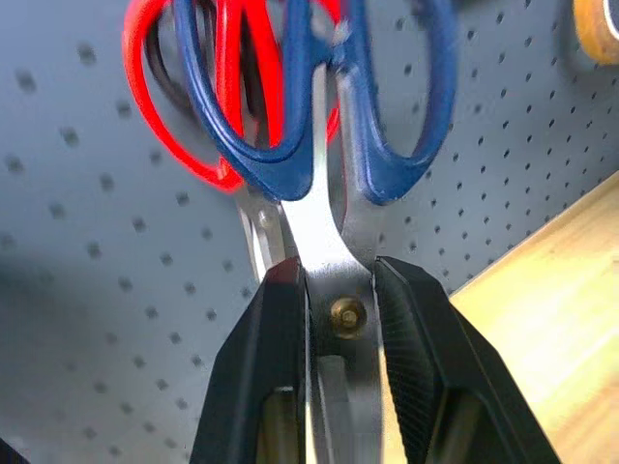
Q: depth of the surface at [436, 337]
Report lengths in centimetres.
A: 6.8 cm
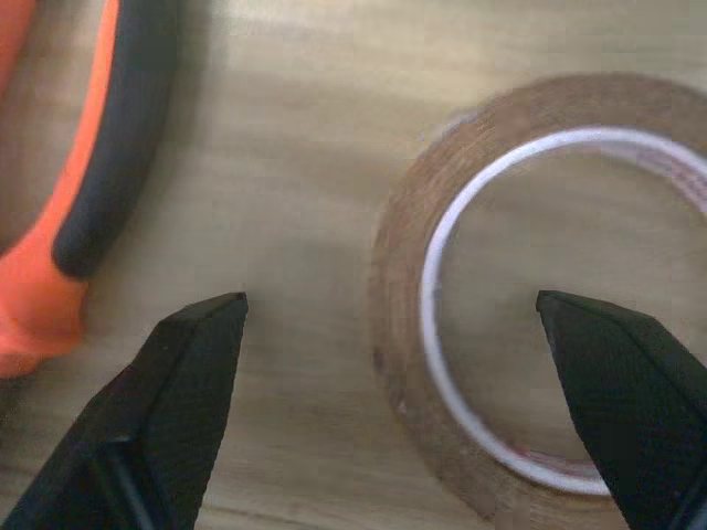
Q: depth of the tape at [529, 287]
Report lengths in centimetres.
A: 10.3 cm
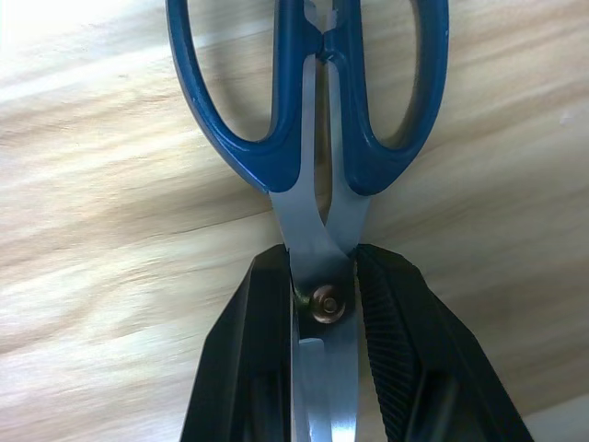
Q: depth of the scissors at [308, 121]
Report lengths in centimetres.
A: 9.2 cm
